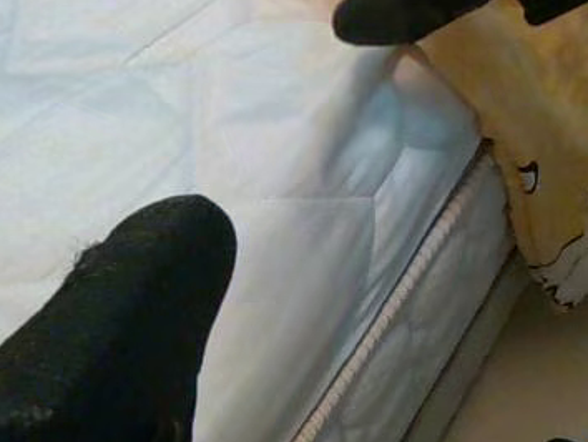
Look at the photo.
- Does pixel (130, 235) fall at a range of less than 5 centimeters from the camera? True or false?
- False.
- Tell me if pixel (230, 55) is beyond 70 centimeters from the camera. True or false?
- False.
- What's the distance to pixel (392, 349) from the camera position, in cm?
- 37.7 centimeters.
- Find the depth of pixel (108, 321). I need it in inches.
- 2.8 inches.
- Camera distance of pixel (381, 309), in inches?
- 13.9 inches.
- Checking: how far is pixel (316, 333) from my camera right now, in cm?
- 30.6 centimeters.
